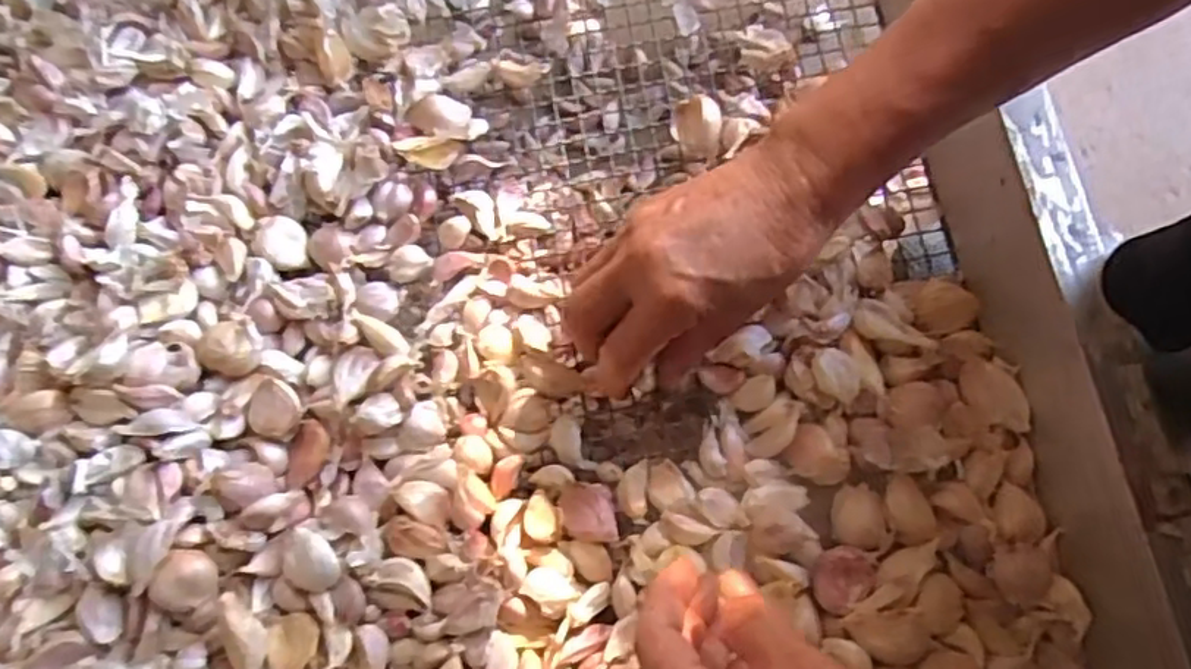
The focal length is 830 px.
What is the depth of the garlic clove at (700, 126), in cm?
46.7
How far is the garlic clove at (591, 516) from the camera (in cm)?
41.4
